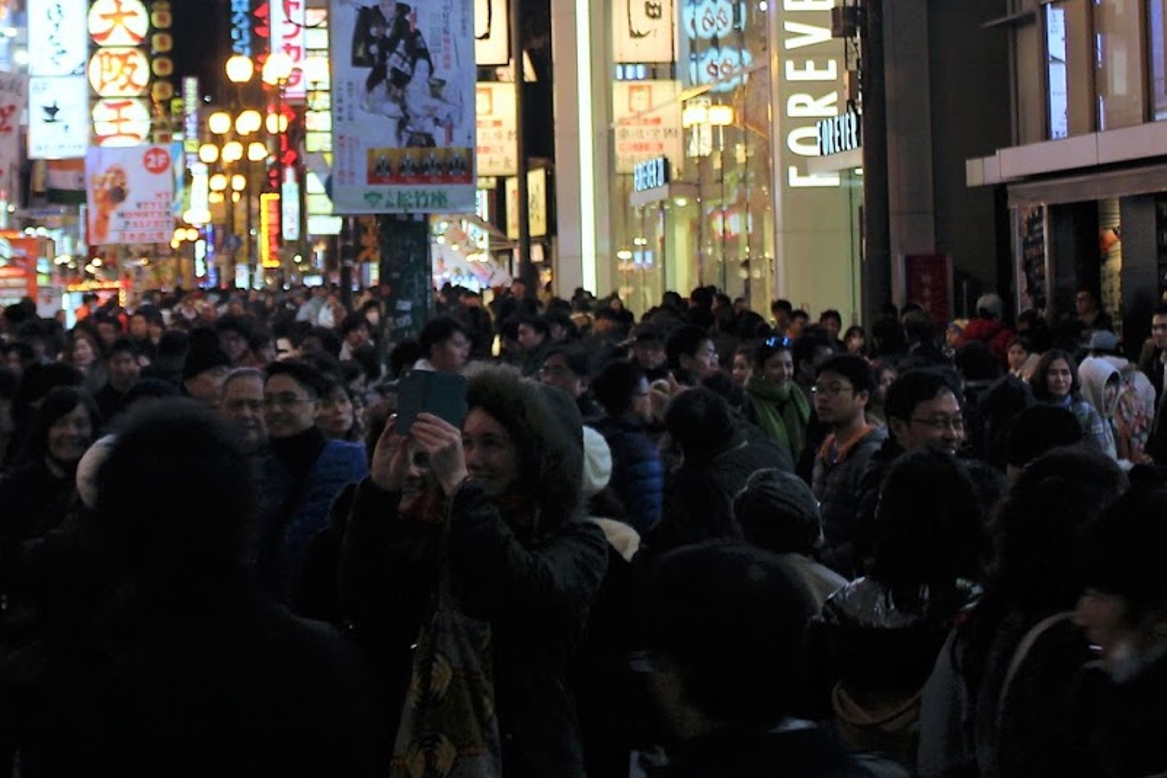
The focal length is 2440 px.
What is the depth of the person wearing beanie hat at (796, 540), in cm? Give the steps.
Edge pixels: (740, 488), (847, 583)
Physical span ≈ 37.7 cm
Span in pixels = sqrt((847 - 740)^2 + (583 - 488)^2) = 143 px
Distance from the camera = focal length * physical span / span in pixels = 2440 * 37.7 / 143 = 643.3 cm
